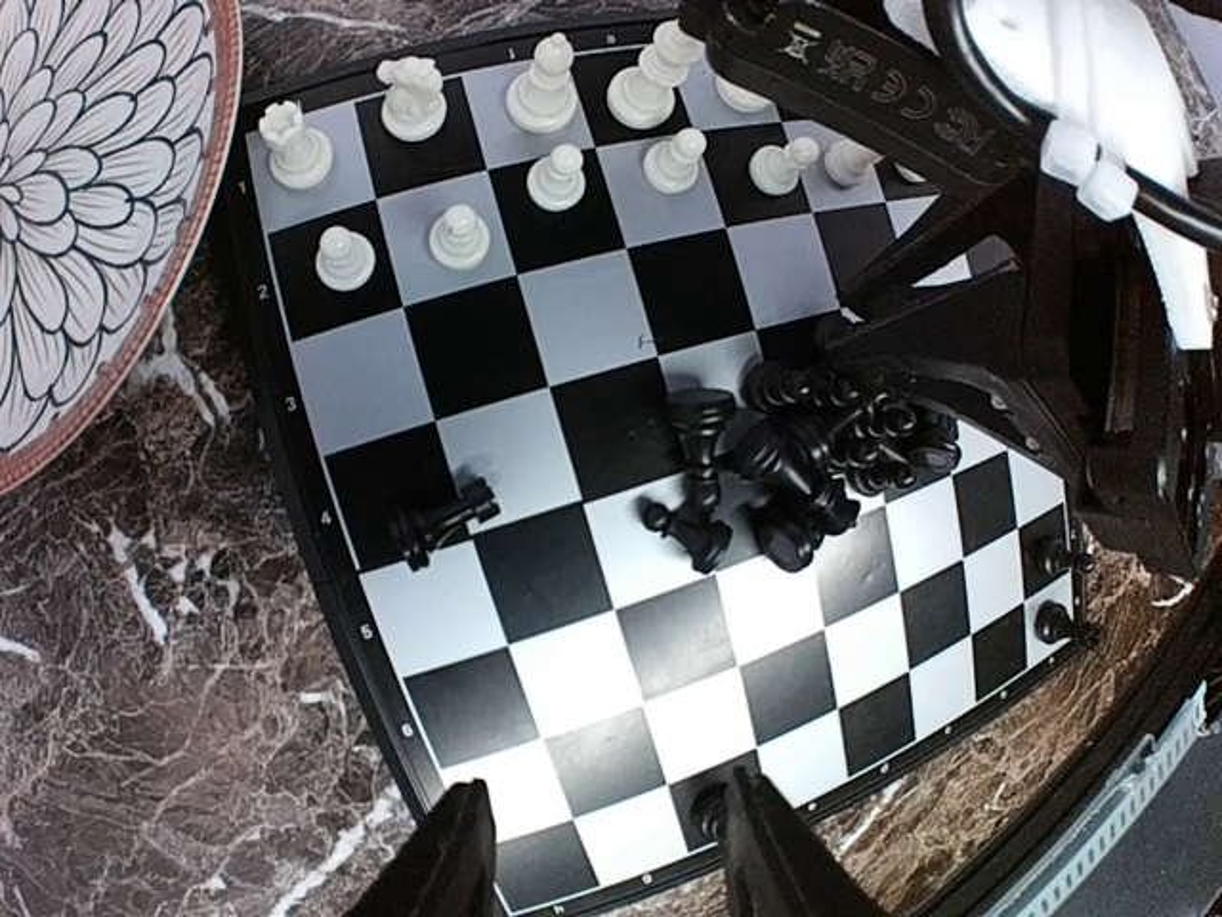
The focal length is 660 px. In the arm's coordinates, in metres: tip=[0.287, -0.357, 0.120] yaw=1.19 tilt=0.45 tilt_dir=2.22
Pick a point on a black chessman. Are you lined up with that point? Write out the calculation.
Black chessman: pixel (417, 530)
Where the gripper would land: (531, 644)
Offset right in the picture ~ -0.029 m
Offset up in the picture ~ 0.035 m
Picture right, in the arm's axes = (cos(yaw), sin(yaw)) = (cos(1.19), sin(1.19)) = (0.372, 0.928)
Picture up, in the arm's axes = (-sin(yaw), cos(yaw)) = (-0.928, 0.372)
Move = offset right * picture right + offset up * picture up = -0.029 * (0.372, 0.928) + 0.035 * (-0.928, 0.372) = (-0.043, -0.014) m
Target = tip + move = (0.287, -0.357) + (-0.043, -0.014) = (0.244, -0.371) m
Distance to move = sqrt((-0.043)**2 + (-0.014)**2) = 0.045 m
Lined up (within 0.02 m)? 0.045 >= 0.02, so no
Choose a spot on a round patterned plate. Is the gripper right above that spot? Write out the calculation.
Round patterned plate: pixel (117, 86)
Where the gripper would land: (531, 644)
Offset right in the picture ~ -0.133 m
Offset up in the picture ~ 0.173 m
Picture right, in the arm's axes = (cos(yaw), sin(yaw)) = (cos(1.19), sin(1.19)) = (0.372, 0.928)
Picture up, in the arm's axes = (-sin(yaw), cos(yaw)) = (-0.928, 0.372)
Move = offset right * picture right + offset up * picture up = -0.133 * (0.372, 0.928) + 0.173 * (-0.928, 0.372) = (-0.210, -0.059) m
Target = tip + move = (0.287, -0.357) + (-0.210, -0.059) = (0.077, -0.416) m
Distance to move = sqrt((-0.210)**2 + (-0.059)**2) = 0.218 m
Lined up (within 0.02 m)? 0.218 >= 0.02, so no
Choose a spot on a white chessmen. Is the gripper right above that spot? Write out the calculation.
White chessmen: pixel (302, 157)
Where the gripper would land: (531, 644)
Offset right in the picture ~ -0.060 m
Offset up in the picture ~ 0.132 m
Picture right, in the arm's axes = (cos(yaw), sin(yaw)) = (cos(1.19), sin(1.19)) = (0.372, 0.928)
Picture up, in the arm's axes = (-sin(yaw), cos(yaw)) = (-0.928, 0.372)
Move = offset right * picture right + offset up * picture up = -0.060 * (0.372, 0.928) + 0.132 * (-0.928, 0.372) = (-0.145, -0.007) m
Target = tip + move = (0.287, -0.357) + (-0.145, -0.007) = (0.142, -0.364) m
Distance to move = sqrt((-0.145)**2 + (-0.007)**2) = 0.145 m
Lined up (within 0.02 m)? 0.145 >= 0.02, so no
